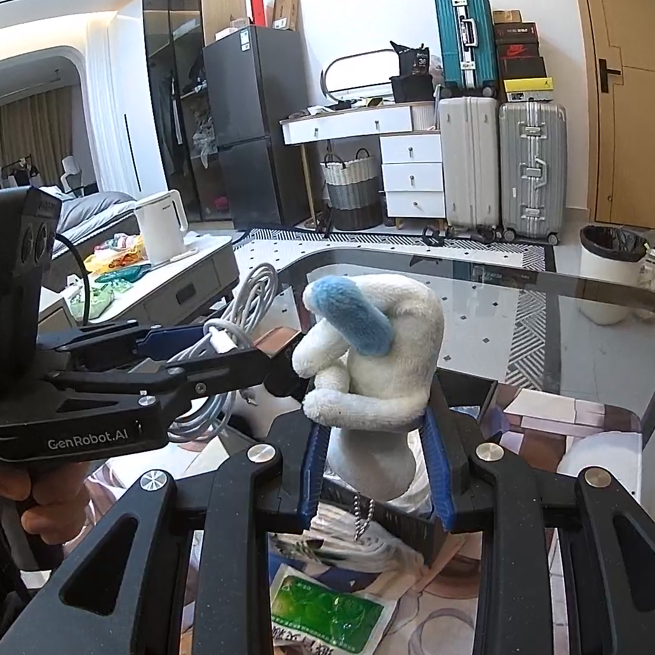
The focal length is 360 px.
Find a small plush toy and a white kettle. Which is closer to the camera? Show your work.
Small plush toy: pixel (370, 352), depth ≈ 9.7 cm
White kettle: pixel (164, 224), depth ≈ 104.9 cm
Depths: 9.7 < 104.9
Answer: small plush toy
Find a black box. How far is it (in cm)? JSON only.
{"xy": [505, 32], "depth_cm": 146.1}
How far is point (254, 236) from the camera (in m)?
2.396
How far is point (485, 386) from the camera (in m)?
0.244
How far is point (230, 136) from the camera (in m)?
2.215
